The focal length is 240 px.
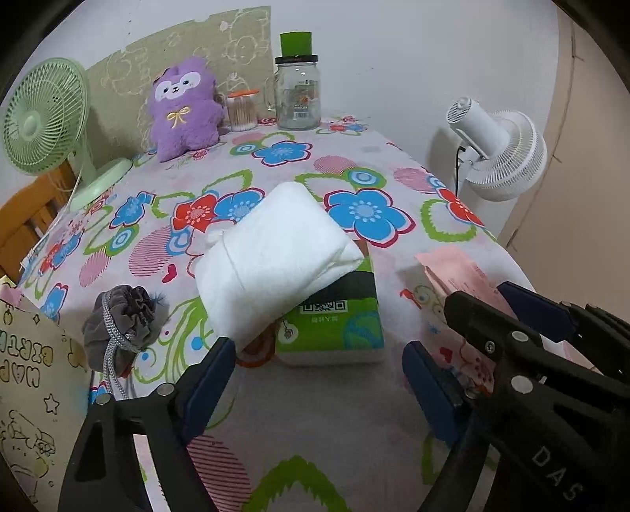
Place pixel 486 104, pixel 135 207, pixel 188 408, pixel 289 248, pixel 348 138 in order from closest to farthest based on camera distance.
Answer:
1. pixel 188 408
2. pixel 289 248
3. pixel 135 207
4. pixel 348 138
5. pixel 486 104

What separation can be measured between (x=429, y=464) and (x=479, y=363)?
0.228 feet

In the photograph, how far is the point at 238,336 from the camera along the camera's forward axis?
0.389ft

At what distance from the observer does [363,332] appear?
0.366 feet

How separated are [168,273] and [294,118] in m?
0.335

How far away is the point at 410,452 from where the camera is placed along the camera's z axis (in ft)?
0.303

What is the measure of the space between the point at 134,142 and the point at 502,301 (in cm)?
68.5

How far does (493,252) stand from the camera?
0.180m

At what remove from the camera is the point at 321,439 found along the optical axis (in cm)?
10.1

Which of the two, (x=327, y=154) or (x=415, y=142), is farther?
(x=415, y=142)

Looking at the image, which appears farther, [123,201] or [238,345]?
[123,201]

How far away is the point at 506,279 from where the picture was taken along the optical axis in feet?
0.527

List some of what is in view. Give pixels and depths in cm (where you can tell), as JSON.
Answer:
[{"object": "green desk fan", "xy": [43, 114]}, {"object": "yellow printed bag", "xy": [28, 386]}, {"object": "small swab jar", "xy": [242, 110], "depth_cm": 36.5}, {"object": "white folded cloth", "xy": [272, 256], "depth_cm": 11.6}, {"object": "green tissue pack", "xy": [335, 322], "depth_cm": 11.4}, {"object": "purple plush toy", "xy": [181, 106], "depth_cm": 28.8}]

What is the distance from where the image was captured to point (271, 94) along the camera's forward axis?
1.346 feet

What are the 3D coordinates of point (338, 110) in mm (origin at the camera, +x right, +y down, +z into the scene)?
(49, -389, 476)

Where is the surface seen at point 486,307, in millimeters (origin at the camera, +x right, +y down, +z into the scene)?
(73, 14, 86)

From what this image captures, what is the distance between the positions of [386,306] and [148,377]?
162 mm

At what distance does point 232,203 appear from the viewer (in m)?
0.225
